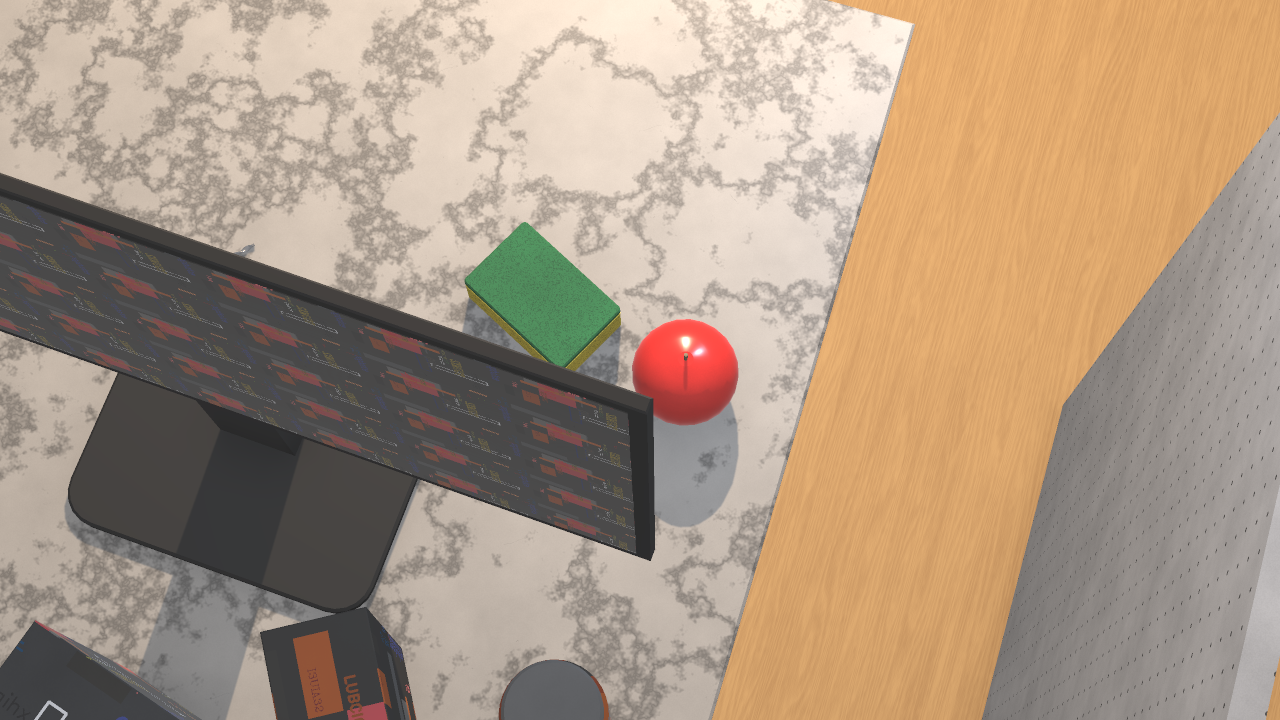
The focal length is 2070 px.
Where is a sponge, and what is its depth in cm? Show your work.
Pixel: (543, 300)
Endpoints: (491, 253), (595, 350)
Size in the image = √((595 − 491)² + (350 − 253)²) = 142 px
True size ≈ 9.7 cm
Distance = focal length × true size / size in the image = 2070 × 9.7 / 142 = 141.4 cm
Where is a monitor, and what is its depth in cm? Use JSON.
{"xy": [308, 389], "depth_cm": 110.9}
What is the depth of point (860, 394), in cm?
227.3
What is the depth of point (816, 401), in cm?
227.1
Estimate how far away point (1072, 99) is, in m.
2.366
